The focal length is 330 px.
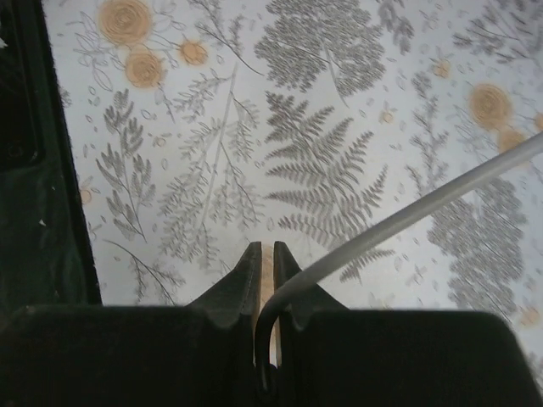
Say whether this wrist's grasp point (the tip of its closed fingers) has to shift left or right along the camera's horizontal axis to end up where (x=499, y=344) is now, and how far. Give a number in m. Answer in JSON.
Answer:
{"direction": "right", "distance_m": 0.023}

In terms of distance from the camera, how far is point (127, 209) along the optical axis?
0.786 ft

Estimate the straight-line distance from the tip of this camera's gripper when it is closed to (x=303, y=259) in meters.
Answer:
0.108

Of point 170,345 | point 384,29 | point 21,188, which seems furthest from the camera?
point 384,29

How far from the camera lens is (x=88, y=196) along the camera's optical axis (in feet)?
0.776

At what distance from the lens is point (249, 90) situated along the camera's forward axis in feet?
0.844

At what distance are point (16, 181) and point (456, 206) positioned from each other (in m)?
0.336

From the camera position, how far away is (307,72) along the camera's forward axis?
26.4 centimetres

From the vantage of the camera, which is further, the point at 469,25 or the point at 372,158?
the point at 469,25

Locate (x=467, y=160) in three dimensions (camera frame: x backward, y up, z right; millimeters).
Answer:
(-276, 39, 163)

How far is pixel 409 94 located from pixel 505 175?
0.352ft

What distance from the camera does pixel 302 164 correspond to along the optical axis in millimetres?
258

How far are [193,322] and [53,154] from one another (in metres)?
0.258

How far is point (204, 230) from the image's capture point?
24.5 cm

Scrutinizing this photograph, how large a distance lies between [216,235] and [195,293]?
45 millimetres

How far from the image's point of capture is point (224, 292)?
88 millimetres

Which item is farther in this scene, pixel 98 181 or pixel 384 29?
pixel 384 29

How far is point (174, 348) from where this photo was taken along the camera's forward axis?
31mm

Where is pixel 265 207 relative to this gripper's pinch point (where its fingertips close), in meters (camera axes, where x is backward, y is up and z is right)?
(-0.103, 0.019, -0.004)

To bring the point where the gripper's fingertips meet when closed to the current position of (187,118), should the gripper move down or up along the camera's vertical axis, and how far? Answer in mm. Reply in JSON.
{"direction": "up", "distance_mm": 86}

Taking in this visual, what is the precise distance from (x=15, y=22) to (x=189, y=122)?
14.2 cm

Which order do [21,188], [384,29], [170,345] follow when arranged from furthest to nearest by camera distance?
[384,29]
[21,188]
[170,345]

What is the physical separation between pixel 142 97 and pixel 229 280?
20.0 centimetres

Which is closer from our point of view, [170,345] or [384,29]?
[170,345]

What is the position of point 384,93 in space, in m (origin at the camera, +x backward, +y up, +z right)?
(-0.271, 0.093, 0.092)

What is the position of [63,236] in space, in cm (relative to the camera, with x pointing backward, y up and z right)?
(-23.5, -2.1, -14.9)

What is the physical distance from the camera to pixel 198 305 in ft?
0.258
